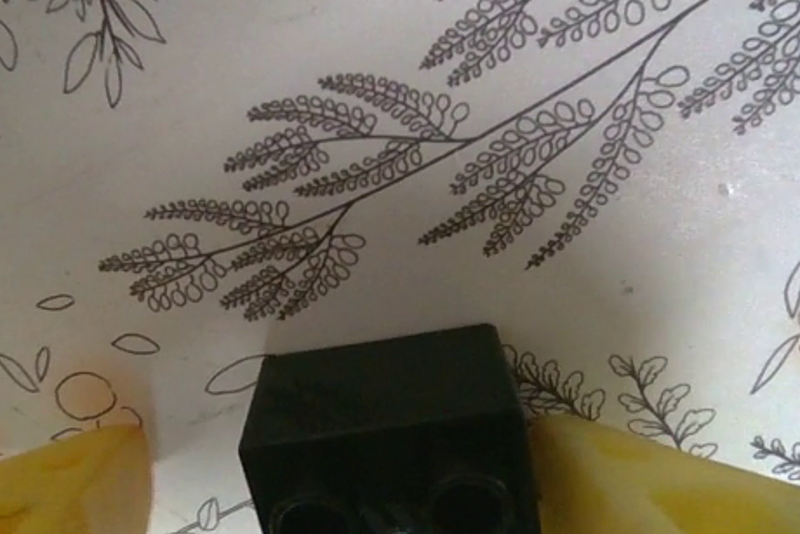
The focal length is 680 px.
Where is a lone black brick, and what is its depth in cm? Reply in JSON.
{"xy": [381, 475], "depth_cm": 7.4}
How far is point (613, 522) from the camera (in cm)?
6.8
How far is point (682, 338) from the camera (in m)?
0.087
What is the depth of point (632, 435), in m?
0.083
